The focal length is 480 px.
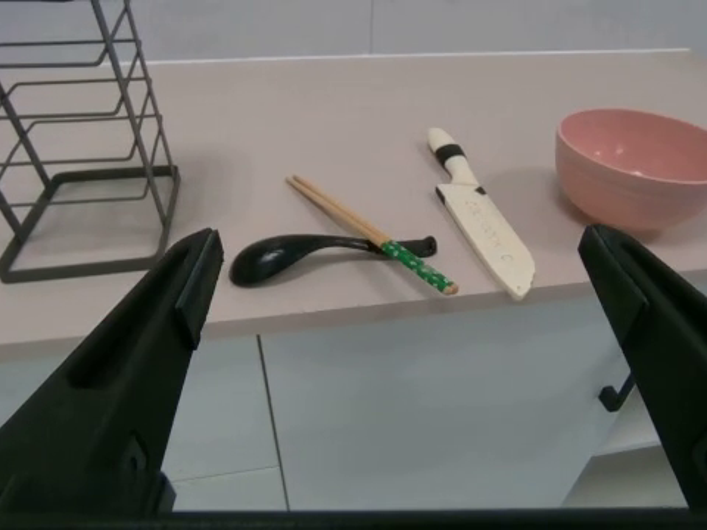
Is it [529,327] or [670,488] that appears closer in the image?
[529,327]

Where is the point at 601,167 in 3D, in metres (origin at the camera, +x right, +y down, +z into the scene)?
(0.195, -0.077, 0.376)

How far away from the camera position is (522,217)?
44.5 cm

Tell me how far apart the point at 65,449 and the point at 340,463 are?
1.559 ft

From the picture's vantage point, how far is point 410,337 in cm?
39.3

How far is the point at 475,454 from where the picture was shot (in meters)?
0.54

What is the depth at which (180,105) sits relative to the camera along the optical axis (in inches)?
25.99

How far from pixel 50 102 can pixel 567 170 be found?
65.8 centimetres

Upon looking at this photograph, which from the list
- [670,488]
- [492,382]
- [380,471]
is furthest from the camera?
[670,488]

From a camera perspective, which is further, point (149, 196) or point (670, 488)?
point (670, 488)

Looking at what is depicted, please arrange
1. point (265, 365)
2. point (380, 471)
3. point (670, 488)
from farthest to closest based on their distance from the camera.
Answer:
1. point (670, 488)
2. point (380, 471)
3. point (265, 365)

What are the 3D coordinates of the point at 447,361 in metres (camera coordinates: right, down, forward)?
(0.081, 0.085, 0.422)

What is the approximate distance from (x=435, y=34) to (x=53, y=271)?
717 millimetres

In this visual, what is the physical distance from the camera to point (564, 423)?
526 millimetres

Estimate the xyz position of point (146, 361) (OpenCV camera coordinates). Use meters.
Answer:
(-0.037, 0.017, 0.088)

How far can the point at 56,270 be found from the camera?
0.38 meters

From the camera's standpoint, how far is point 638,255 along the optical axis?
0.362 feet

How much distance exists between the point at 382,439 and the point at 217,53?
26.10 inches

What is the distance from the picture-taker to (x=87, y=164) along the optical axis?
0.52 m

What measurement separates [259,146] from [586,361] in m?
0.41

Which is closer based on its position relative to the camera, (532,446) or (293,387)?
(293,387)

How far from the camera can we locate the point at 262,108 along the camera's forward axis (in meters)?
0.65

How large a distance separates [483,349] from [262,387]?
192mm
